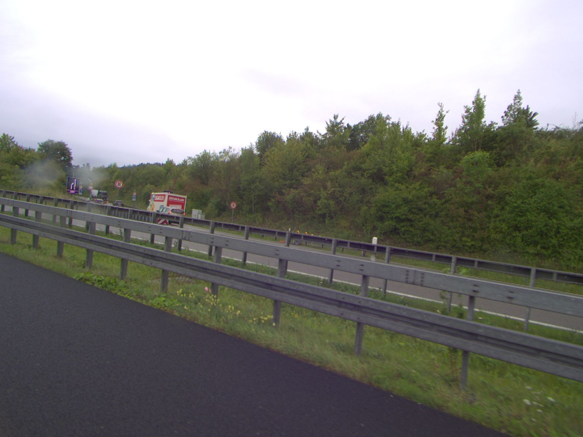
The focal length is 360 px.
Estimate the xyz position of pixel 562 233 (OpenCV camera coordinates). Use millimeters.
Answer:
(16753, 869, 21629)

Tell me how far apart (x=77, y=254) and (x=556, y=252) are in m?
25.7

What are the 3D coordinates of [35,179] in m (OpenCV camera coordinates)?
(-33.70, -4.91, 48.77)

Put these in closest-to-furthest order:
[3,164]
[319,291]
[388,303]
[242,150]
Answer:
[388,303]
[319,291]
[242,150]
[3,164]

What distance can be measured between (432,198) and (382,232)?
16.0ft

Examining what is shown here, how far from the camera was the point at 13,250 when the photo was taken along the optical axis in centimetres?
898

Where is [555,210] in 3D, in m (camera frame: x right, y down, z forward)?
(16.64, -0.51, 22.10)

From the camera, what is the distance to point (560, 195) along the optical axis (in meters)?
22.1

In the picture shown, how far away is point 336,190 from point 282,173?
927 cm

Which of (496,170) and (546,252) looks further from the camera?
(496,170)

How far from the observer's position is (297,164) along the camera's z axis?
147 ft

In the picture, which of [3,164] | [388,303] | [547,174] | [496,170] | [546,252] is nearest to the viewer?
[388,303]

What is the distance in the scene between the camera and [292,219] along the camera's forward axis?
128 feet

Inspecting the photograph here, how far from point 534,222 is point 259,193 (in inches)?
1082

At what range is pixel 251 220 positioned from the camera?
143 feet

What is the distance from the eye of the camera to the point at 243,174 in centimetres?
4448

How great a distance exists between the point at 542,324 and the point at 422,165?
25.0 m

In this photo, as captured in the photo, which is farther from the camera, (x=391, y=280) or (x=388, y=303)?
(x=388, y=303)

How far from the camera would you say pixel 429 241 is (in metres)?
27.3

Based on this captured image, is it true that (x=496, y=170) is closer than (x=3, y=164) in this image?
Yes

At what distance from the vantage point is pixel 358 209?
3379 cm

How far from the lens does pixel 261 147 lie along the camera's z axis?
201ft

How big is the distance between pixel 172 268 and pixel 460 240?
940 inches
